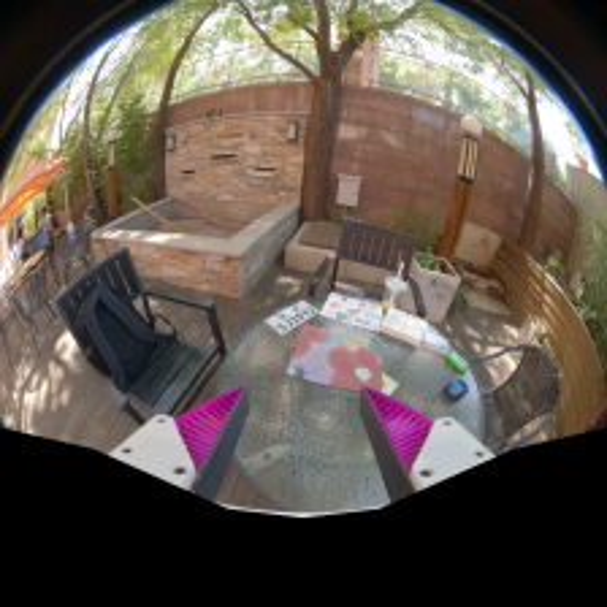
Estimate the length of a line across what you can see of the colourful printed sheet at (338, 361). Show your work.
Physical span ≈ 25.5 cm
Opposite edges: (296, 349), (382, 374)
Apparent span = √((382 - 296)² + (374 - 349)²) = 90 px
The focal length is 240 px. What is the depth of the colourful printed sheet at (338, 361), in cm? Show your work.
Depth = focal length · physical span / apparent span = 240 · 25.5 / 90 = 68.0 cm
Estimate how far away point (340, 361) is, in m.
0.64
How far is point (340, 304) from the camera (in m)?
0.86
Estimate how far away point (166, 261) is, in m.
2.00
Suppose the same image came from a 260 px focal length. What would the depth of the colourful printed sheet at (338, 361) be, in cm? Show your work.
Depth = focal length · physical span / apparent span = 260 · 25.5 / 90 = 73.7 cm
